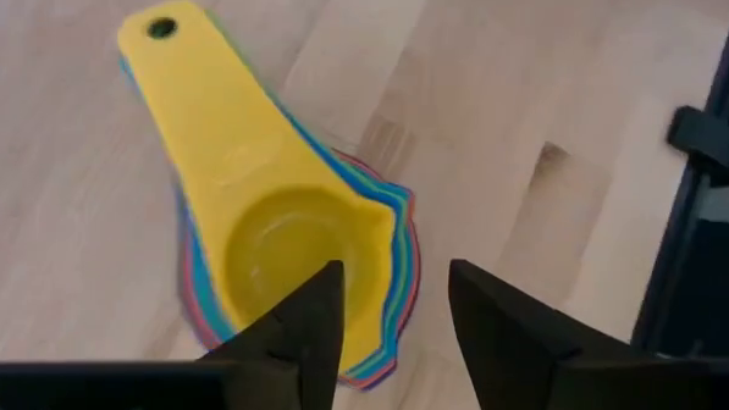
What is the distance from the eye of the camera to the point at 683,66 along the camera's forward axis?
0.25m

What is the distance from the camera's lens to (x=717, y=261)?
0.24 metres

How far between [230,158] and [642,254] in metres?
0.24

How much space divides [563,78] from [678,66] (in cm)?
8.6

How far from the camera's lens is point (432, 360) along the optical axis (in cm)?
20.2

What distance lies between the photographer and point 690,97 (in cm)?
25.3

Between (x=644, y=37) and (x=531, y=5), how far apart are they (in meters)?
0.08

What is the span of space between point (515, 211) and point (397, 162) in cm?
7.3

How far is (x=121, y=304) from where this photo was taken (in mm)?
177

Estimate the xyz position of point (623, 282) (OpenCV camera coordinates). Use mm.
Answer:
(151, 45, 229)

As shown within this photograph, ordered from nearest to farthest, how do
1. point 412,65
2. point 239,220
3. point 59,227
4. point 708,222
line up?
point 239,220
point 59,227
point 412,65
point 708,222

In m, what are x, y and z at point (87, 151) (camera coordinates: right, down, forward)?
(-0.129, -0.025, 0.182)

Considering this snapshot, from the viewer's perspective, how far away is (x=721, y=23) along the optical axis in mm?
264

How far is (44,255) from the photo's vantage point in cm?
17.3

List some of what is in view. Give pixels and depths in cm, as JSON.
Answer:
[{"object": "yellow bowl", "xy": [280, 262], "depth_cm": 13.2}, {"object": "black frame rail", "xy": [701, 208], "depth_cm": 24.6}]

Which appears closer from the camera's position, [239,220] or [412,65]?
[239,220]

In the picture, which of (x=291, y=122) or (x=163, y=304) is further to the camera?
(x=163, y=304)

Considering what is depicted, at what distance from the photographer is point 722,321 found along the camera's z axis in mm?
238
